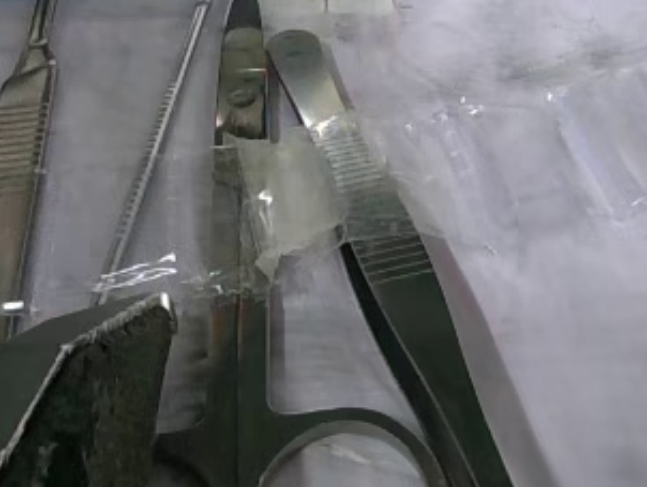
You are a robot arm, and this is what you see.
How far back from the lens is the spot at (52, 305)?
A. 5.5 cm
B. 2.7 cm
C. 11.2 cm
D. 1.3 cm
C

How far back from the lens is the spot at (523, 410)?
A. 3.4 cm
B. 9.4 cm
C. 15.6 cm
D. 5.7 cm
B

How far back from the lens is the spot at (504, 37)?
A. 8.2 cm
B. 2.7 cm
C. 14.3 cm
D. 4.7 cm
C

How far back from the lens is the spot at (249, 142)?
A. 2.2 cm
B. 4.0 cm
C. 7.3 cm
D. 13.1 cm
D

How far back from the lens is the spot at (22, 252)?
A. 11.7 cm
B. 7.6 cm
A

